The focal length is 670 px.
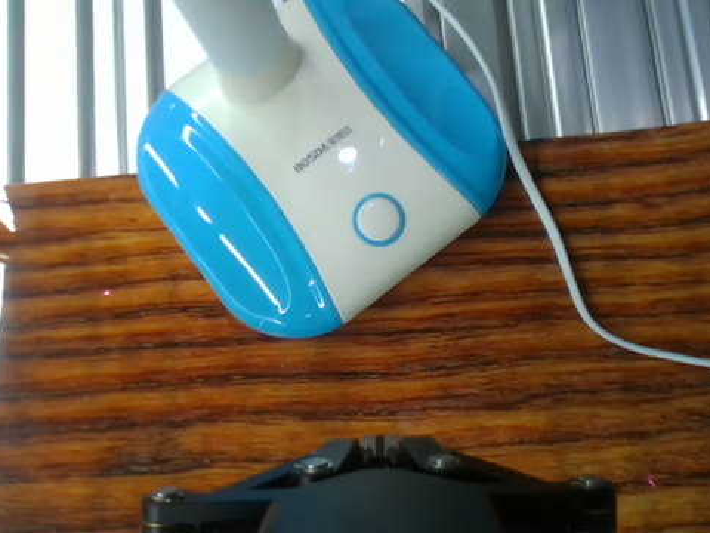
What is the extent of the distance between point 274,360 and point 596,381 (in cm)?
16.4

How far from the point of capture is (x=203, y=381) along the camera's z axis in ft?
1.144

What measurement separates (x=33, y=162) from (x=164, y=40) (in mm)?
98

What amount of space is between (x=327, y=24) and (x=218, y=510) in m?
0.279

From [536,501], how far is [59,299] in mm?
309

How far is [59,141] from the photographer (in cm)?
37.7

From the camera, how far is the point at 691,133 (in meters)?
0.345

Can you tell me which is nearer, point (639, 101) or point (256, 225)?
point (256, 225)

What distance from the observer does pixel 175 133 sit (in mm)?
339

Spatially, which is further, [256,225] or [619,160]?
[619,160]

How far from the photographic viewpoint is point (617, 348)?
334mm

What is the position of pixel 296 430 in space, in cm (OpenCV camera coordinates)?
(-2.9, 8.3, 34.1)

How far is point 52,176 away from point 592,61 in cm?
30.1

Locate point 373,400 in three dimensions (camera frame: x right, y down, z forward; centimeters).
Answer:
(0.9, 6.8, 34.0)

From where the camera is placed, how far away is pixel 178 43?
381 mm

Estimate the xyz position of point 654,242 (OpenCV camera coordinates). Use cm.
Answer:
(15.6, -1.3, 34.0)

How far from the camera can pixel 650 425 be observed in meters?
0.326

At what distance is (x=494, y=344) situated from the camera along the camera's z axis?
33.9 cm

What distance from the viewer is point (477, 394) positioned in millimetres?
336

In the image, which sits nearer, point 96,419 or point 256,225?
point 256,225

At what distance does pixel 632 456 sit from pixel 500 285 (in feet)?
0.346
